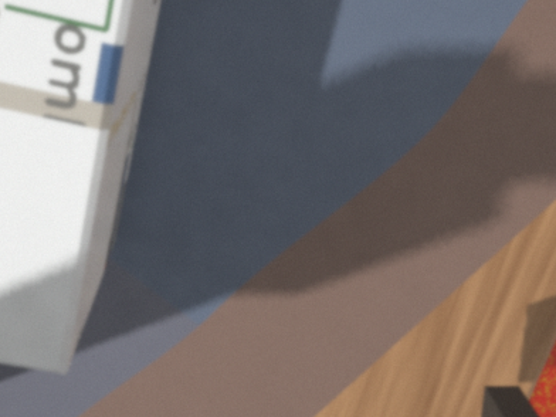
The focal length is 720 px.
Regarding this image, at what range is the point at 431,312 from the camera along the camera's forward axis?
118 millimetres

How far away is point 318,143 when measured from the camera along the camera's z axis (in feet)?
0.35

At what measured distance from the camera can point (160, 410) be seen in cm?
11.9

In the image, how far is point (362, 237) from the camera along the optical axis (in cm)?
11.2

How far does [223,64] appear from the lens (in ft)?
0.33

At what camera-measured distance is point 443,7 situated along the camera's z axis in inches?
3.99

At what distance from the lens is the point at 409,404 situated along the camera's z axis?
123mm

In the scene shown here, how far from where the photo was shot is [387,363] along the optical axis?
120 millimetres
